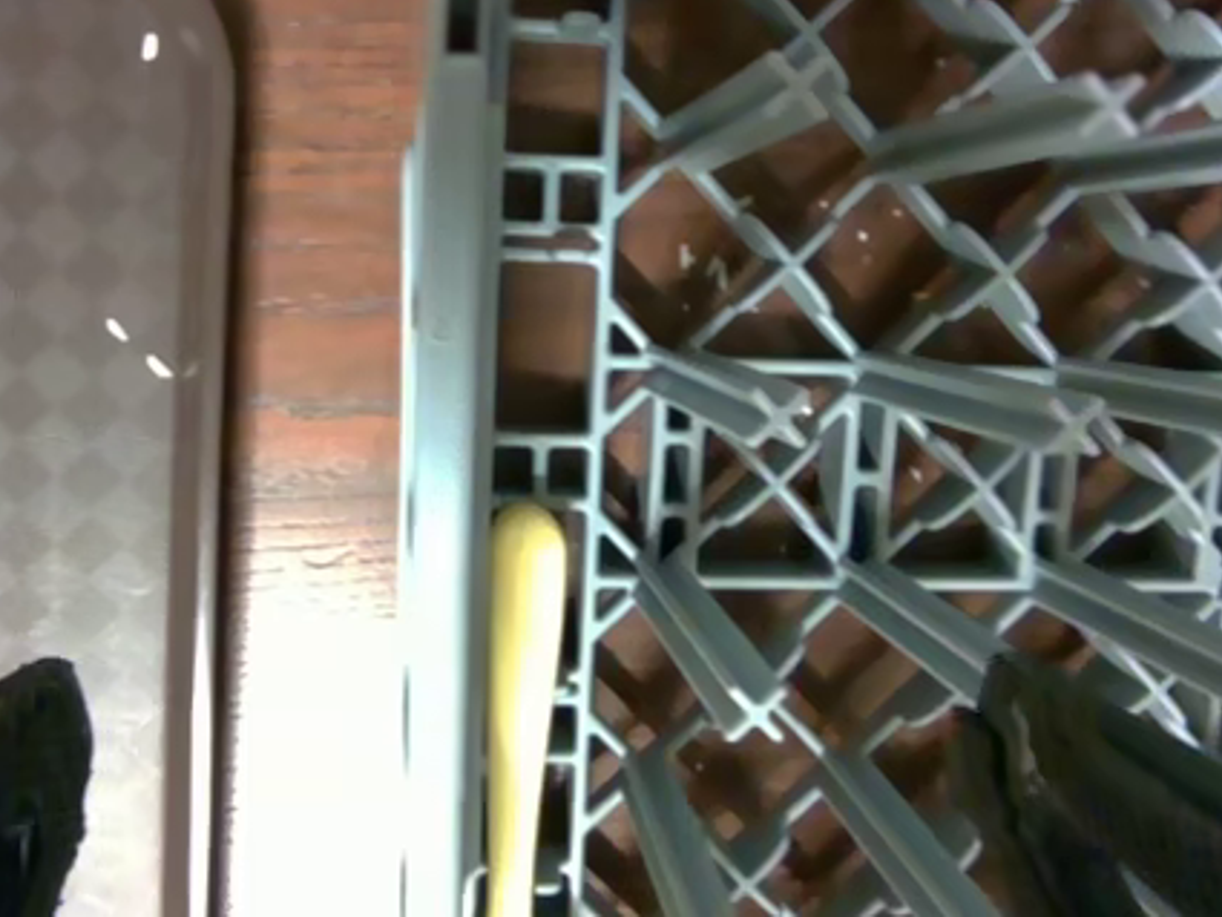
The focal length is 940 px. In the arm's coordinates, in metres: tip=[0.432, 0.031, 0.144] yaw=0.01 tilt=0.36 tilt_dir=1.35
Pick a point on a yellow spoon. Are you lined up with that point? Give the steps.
Yellow spoon: pixel (530, 538)
Where the gripper would land: (484, 592)
Gap right in the picture ≈ 0.014 m
Gap up in the picture ≈ -0.008 m, after correcting for the viewing angle (in raw pixels, the point is above the landing spot)
Picture right, in the arm's axes = (cos(yaw), sin(yaw)) = (cos(0.01), sin(0.01)) = (1.000, 0.010)
Picture up, in the arm's axes = (-sin(yaw), cos(yaw)) = (-0.010, 1.000)
Move = gap right × picture right + gap up × picture up = 0.014 × (1.000, 0.010) + (-0.008) × (-0.010, 1.000) = (0.014, -0.008) m
Target = tip + move = (0.432, 0.031) + (0.014, -0.008) = (0.446, 0.023) m
Length of the move = √(0.014² + (-0.008)²) = 0.016 m
Lined up (within 0.02 m)? 0.016 < 0.02, so yes
